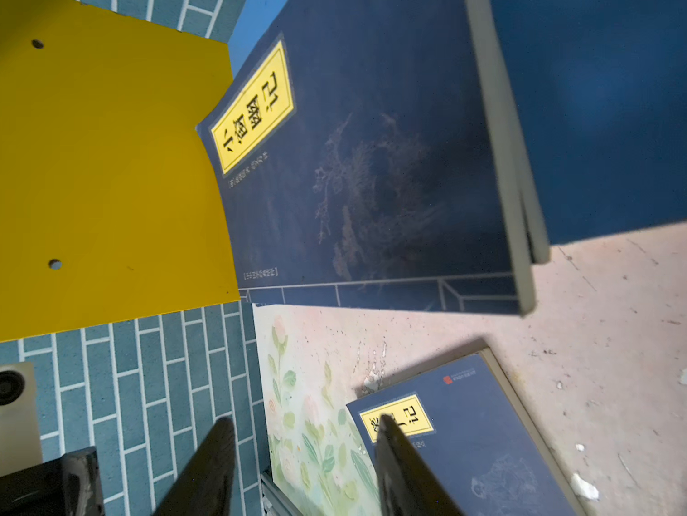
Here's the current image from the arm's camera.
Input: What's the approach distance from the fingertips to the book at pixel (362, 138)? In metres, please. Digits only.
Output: 0.051
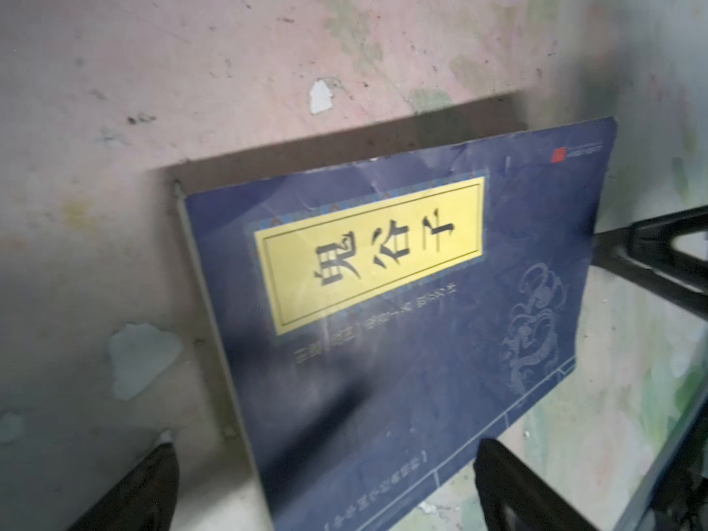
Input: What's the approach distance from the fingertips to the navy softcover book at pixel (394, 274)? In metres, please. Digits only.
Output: 0.034
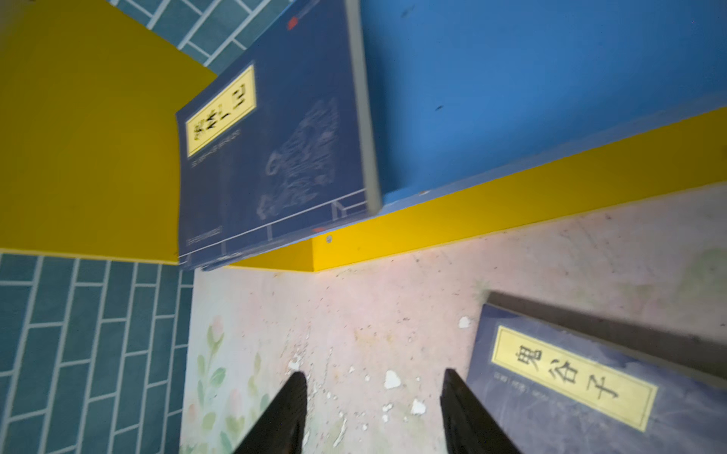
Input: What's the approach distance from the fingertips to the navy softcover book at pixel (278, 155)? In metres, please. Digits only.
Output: 0.100
